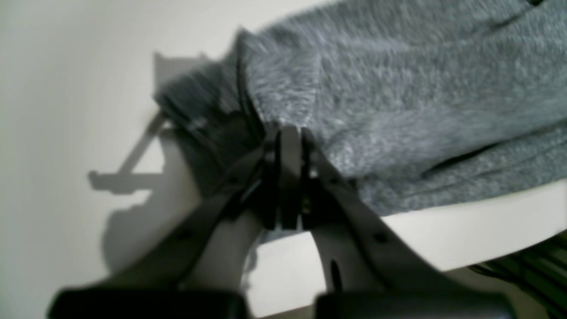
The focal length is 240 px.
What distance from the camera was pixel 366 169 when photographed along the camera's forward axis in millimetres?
170

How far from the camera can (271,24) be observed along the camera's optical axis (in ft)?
0.557

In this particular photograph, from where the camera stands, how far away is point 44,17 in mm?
165

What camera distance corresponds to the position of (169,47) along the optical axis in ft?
0.557

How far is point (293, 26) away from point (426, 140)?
0.125 meters

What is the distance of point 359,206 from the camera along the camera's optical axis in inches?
2.93

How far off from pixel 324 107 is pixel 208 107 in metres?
0.080

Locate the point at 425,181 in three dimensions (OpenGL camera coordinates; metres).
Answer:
(0.102, -0.015, -0.178)

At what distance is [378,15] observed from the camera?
0.173 m

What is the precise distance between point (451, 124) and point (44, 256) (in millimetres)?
328

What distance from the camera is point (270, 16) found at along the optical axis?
0.170 metres

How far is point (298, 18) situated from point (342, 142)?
9.4cm

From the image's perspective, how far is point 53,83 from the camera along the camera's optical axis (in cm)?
17.0

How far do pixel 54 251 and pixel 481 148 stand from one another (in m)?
0.338

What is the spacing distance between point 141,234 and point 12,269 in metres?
0.111

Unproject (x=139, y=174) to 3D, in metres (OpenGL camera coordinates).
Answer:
(-0.112, -0.009, -0.180)

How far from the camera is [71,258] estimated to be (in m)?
0.186

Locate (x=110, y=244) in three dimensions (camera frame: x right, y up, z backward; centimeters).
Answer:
(-13.8, -6.5, -18.6)
